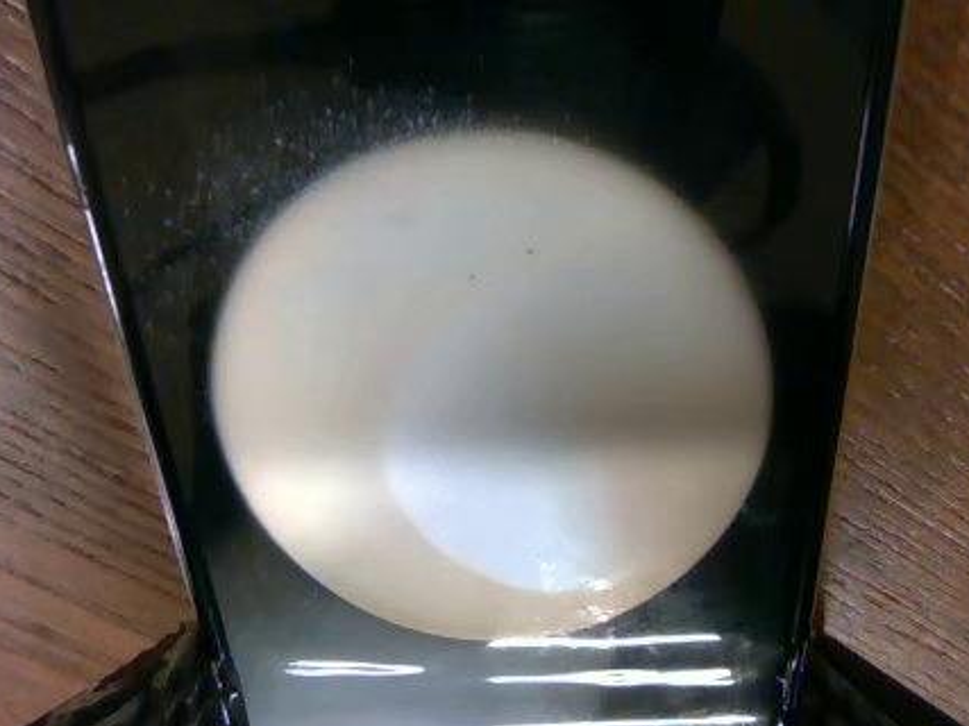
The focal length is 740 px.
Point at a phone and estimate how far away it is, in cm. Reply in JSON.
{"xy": [221, 94], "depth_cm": 6.9}
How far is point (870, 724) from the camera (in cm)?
7.4
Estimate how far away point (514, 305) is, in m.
0.073
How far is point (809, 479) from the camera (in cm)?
8.3
